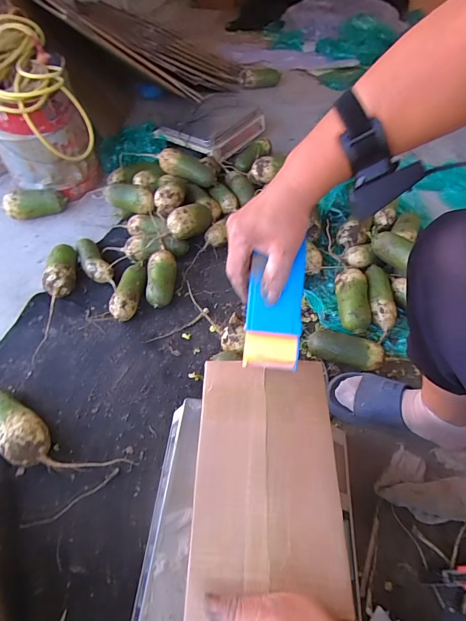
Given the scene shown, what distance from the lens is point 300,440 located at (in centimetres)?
38.9

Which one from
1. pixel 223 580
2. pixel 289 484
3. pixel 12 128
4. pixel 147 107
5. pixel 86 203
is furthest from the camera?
pixel 147 107

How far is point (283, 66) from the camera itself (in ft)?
4.993

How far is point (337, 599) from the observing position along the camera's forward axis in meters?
0.303

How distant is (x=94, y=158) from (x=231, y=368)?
892 mm

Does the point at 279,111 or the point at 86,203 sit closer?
the point at 86,203

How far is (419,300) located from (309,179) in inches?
7.13

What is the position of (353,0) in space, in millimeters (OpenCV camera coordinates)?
(550, -1416, 1618)

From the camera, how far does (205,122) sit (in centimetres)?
115.7

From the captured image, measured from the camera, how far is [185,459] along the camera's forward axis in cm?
55.6

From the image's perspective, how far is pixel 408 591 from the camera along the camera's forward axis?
0.542m

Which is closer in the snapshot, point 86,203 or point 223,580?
point 223,580

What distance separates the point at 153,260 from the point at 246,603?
694 millimetres

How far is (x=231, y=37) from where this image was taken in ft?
5.681

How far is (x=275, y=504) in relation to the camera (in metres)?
0.344

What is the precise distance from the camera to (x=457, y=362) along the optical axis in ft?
1.272

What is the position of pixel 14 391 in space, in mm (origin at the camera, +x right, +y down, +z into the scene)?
(-450, 166, 730)

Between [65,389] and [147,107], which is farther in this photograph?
[147,107]

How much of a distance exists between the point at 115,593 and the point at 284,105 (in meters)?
1.578

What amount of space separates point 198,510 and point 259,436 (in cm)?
9.3

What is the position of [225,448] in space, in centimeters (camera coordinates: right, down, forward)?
(-0.8, 14.7, 38.0)

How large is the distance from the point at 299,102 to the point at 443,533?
1.476m

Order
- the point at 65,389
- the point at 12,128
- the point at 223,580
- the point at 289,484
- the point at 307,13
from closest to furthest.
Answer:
the point at 223,580 < the point at 289,484 < the point at 65,389 < the point at 12,128 < the point at 307,13
